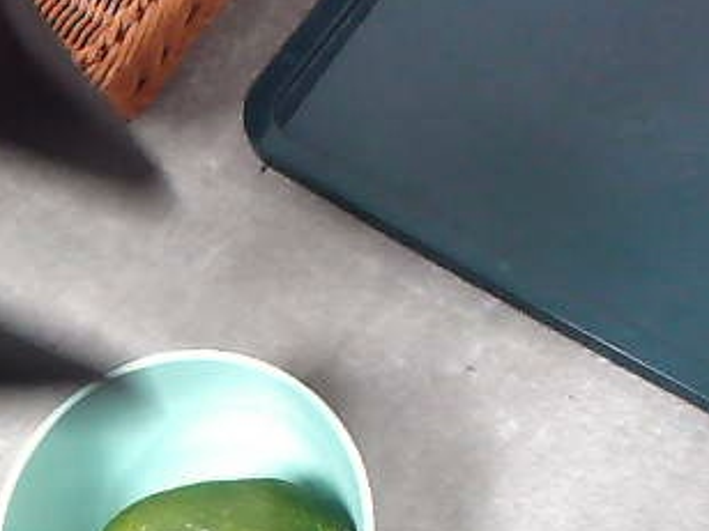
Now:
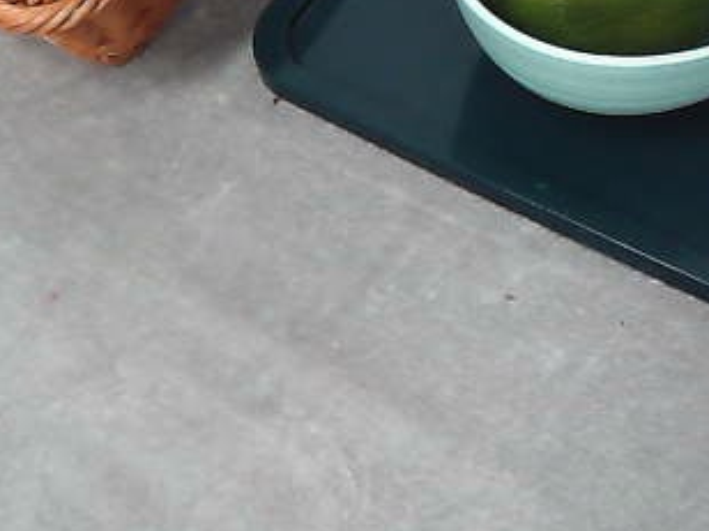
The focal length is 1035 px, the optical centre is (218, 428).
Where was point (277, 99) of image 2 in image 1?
[265, 167]
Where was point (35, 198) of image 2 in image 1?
[37, 252]
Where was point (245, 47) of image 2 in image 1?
[236, 115]
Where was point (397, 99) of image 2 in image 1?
[375, 174]
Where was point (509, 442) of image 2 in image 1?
[465, 505]
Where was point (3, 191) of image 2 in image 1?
[7, 243]
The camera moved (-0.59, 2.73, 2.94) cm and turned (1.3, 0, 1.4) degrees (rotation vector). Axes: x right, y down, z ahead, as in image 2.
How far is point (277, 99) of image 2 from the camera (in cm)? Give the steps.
In image 1: (265, 167)
Lens distortion: small
With the camera's turn undone = (265, 167) rotated by (-1.3, 0, -1.4) degrees = (259, 191)
Parallax in y = 191 - 99 = 92 px
Pixels from centre = 191 - 428 = -237 px
Depth = (focal length * move down - pixels from centre * move ahead) / parallax = (1035 * 2.73 - (-237) * 2.94) / 92 = (2825.55 - (-696.78)) / 92 = 3522.33 / 92 = 38.3 cm
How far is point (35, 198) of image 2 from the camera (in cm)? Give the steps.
In image 1: (37, 252)
Lens distortion: small
With the camera's turn undone = (37, 252) rotated by (-1.3, 0, -1.4) degrees = (34, 281)
Parallax in y = 281 - 198 = 83 px
Pixels from centre = 281 - 428 = -147 px
Depth = (focal length * move down - pixels from centre * move ahead) / parallax = (1035 * 2.73 - (-147) * 2.94) / 83 = (2825.55 - (-432.18)) / 83 = 3257.73 / 83 = 39.2 cm
